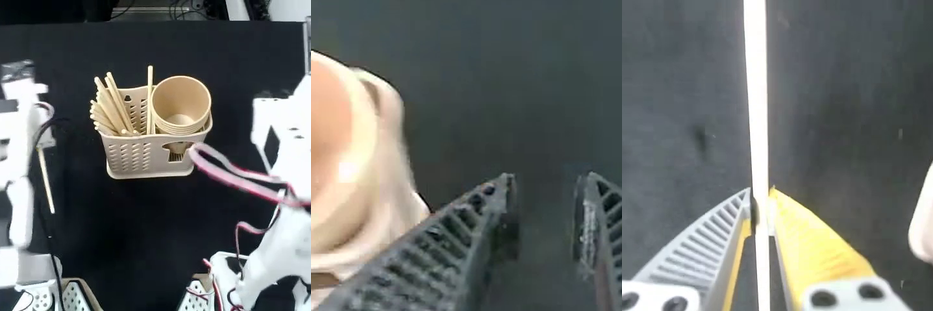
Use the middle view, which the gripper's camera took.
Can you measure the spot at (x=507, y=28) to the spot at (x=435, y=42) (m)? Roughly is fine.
My estimate is 0.05 metres.

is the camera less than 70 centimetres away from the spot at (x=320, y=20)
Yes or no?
Yes.

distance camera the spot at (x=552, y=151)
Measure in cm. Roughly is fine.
I'd say 37 centimetres.

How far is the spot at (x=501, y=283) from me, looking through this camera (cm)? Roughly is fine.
That's 35 centimetres.

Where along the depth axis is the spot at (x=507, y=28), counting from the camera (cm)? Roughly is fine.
40 centimetres, roughly.

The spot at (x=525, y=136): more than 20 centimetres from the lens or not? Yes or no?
Yes.

